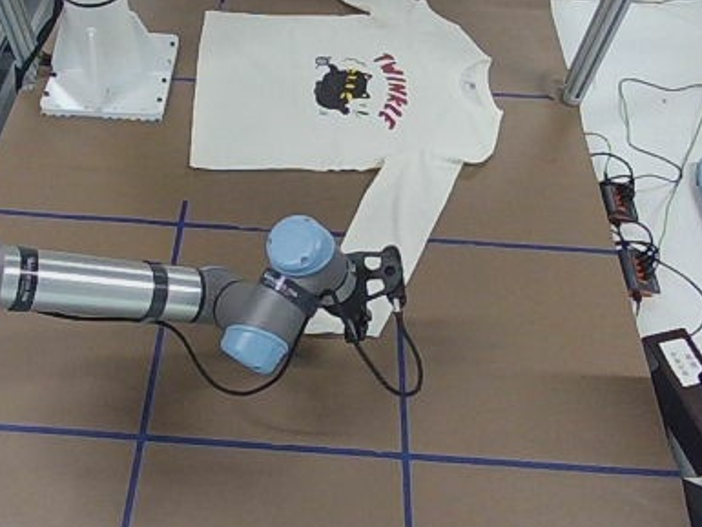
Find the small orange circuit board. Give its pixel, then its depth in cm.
(617, 194), 138.1 cm
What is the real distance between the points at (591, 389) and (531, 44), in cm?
85.9
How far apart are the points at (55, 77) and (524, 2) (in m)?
1.123
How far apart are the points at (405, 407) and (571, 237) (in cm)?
47.5
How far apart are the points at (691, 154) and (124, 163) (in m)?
1.243
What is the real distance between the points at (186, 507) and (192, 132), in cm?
74.6
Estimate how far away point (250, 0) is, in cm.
165.2
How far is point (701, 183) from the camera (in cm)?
142.1
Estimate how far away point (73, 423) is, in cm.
103.3
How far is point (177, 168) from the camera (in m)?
1.335
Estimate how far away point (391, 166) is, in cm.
131.1
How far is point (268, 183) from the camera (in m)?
1.312
